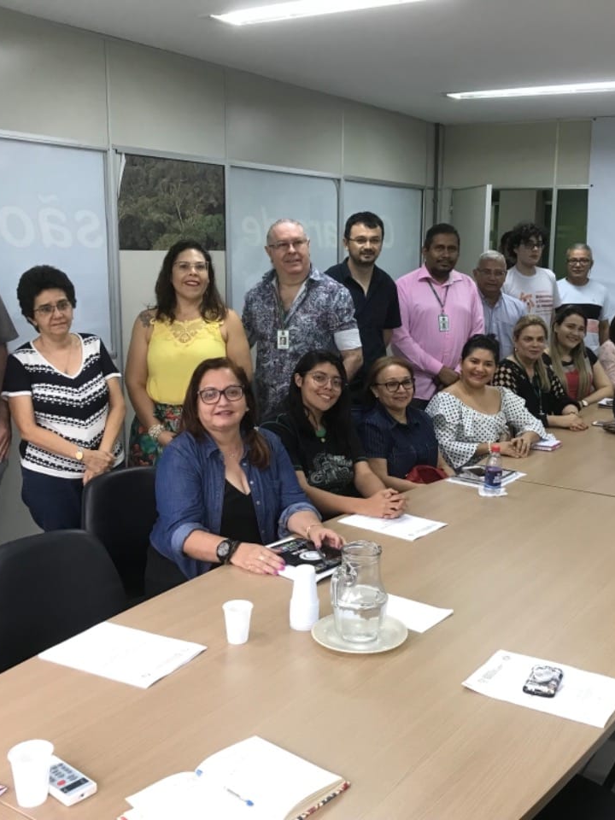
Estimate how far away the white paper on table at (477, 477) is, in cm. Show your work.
Edge pixels: (450, 477), (523, 477)
Actual span ≈ 29.7 cm
Apparent span = 523 - 450 = 73 px
Focal length ≈ 830 px
Distance = focal length · actual span / apparent span = 830 · 29.7 / 73 = 337.7 cm
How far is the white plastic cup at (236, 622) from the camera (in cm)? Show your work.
Edge pixels: (237, 599), (237, 645)
Actual span ≈ 10.5 cm
Apparent span = 645 - 599 = 46 px
Distance = focal length · actual span / apparent span = 830 · 10.5 / 46 = 189.5 cm
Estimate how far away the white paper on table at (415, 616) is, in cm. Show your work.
Edge pixels: (387, 597), (453, 613)
Actual span ≈ 16.8 cm
Apparent span = √((453 - 387)² + (613 - 597)²) = 68 px
Distance = focal length · actual span / apparent span = 830 · 16.8 / 68 = 205.1 cm
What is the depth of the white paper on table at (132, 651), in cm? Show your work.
Edge pixels: (38, 657), (206, 648)
Actual span ≈ 37.0 cm
Apparent span = √((206 - 38)² + (657 - 648)²) = 168 px
Distance = focal length · actual span / apparent span = 830 · 37.0 / 168 = 182.8 cm
